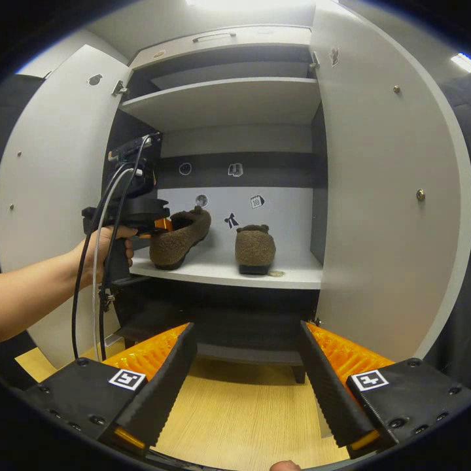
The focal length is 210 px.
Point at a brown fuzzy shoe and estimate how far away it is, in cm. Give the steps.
Position in the image: (255, 243)
Edges: (235, 249), (275, 249)
Apparent span = 275 - 235 = 40 px
Real span ≈ 7.4 cm
Depth = focal length · real span / apparent span = 210 · 7.4 / 40 = 38.9 cm
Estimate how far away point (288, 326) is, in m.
0.475
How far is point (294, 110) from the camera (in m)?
0.446
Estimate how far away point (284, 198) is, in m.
0.594
